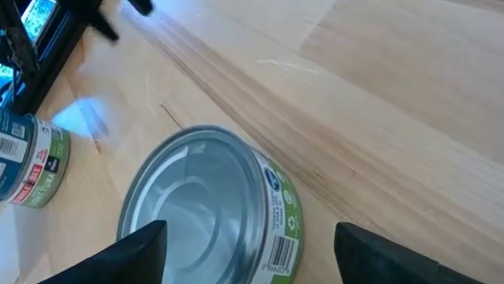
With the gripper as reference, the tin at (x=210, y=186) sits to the left.
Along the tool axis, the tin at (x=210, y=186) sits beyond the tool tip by 0.9 inches.
